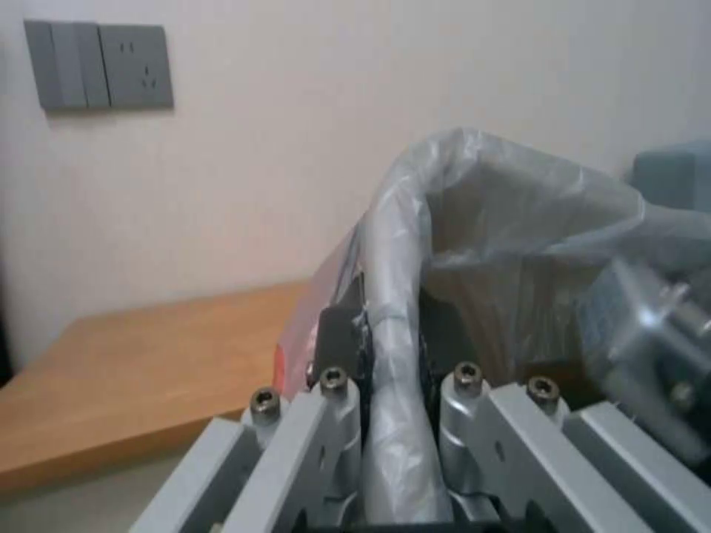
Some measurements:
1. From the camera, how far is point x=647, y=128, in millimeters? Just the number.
925
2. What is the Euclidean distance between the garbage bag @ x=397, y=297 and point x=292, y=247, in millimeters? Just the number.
564
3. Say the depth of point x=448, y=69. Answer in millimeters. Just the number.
715
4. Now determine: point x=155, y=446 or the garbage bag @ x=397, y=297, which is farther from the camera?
point x=155, y=446
